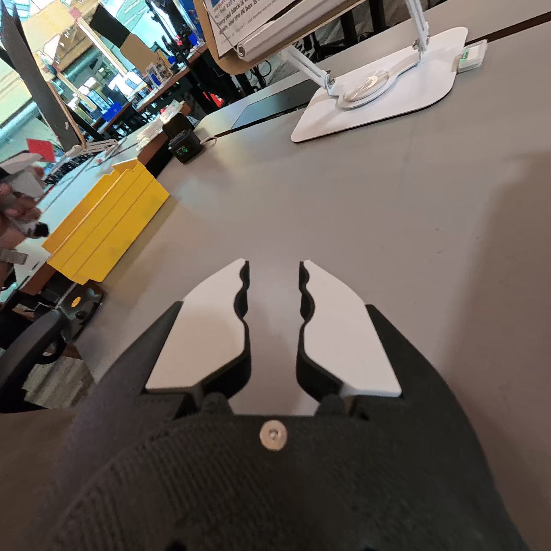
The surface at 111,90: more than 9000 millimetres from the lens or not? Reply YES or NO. NO
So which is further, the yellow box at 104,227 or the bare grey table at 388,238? The yellow box
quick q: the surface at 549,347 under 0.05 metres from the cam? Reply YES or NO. NO
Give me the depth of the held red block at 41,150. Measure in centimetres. 39.9 centimetres
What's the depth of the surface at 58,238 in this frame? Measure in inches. 23.5 inches
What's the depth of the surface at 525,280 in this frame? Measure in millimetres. 149 millimetres
